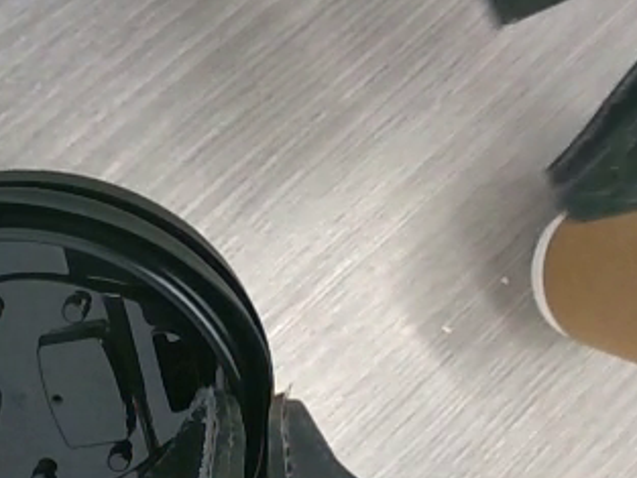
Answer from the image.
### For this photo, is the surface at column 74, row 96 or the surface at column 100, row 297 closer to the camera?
the surface at column 100, row 297

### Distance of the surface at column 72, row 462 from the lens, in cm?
approx. 14.9 centimeters

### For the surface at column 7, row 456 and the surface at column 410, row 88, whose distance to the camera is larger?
the surface at column 410, row 88

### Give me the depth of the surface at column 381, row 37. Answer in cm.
approx. 33.4 centimeters

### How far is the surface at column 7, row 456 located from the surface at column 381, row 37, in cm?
approx. 23.9 centimeters

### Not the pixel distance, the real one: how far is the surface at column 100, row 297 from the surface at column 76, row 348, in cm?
approx. 1.1 centimeters

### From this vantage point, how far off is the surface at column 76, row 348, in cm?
approx. 14.6 centimeters

